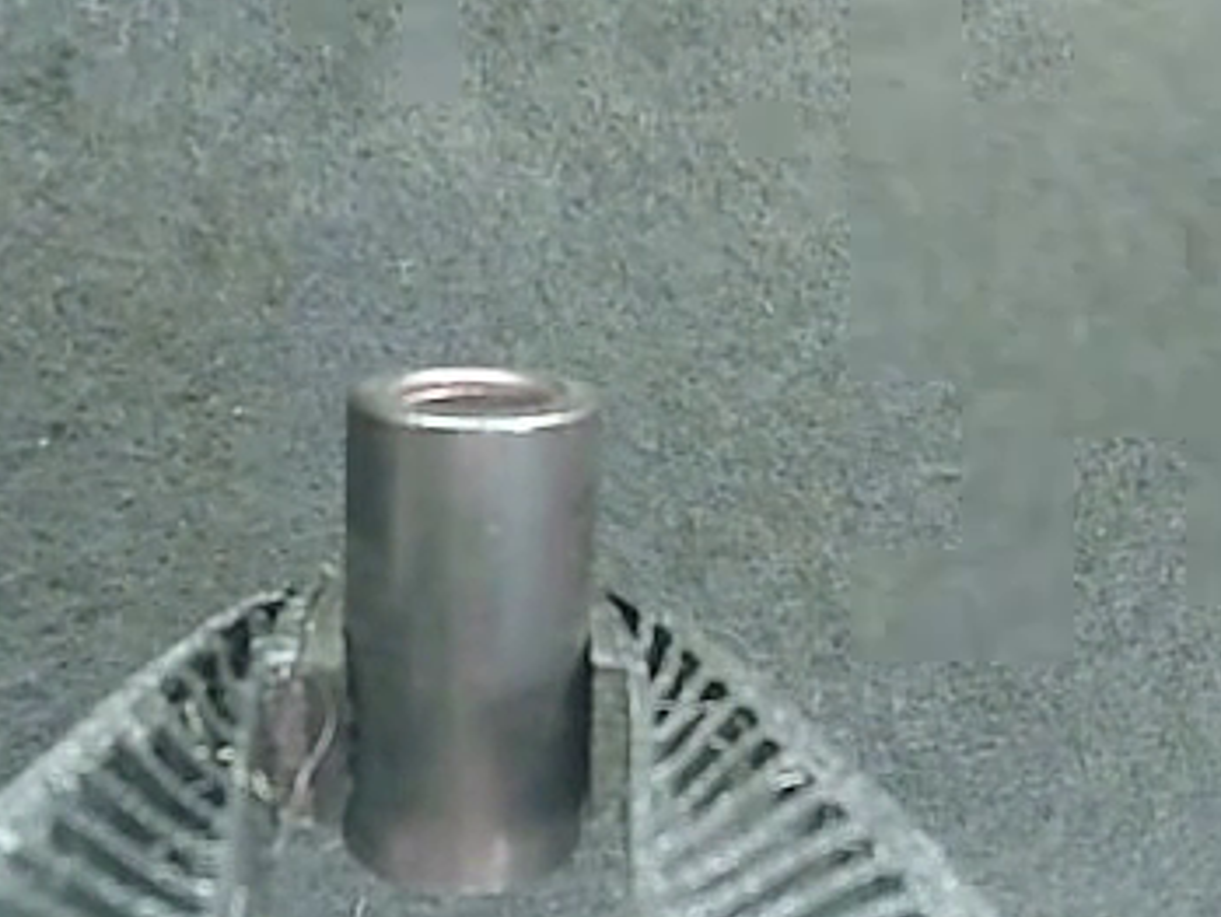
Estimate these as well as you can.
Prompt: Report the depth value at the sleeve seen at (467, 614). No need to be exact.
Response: roughly 12 cm

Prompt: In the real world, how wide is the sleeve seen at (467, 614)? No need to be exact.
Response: roughly 2 cm

